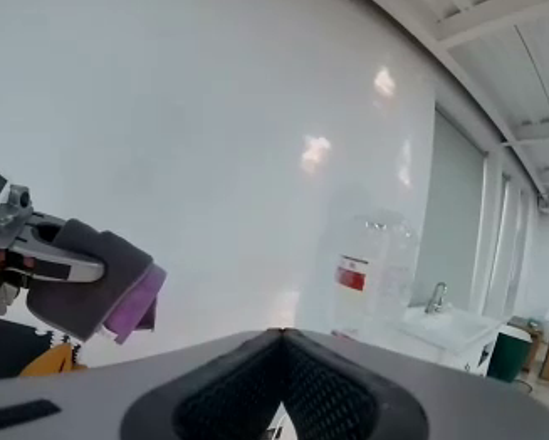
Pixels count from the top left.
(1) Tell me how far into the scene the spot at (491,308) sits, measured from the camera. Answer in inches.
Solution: 98.2 inches.
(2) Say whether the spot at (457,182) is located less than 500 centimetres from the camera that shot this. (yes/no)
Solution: Yes.
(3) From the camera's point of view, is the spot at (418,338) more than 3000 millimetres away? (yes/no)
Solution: No.
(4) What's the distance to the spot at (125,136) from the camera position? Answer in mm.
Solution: 828 millimetres.
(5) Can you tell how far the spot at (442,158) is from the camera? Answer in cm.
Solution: 188.8 centimetres.
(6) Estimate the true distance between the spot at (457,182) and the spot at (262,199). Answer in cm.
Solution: 202.7 centimetres.
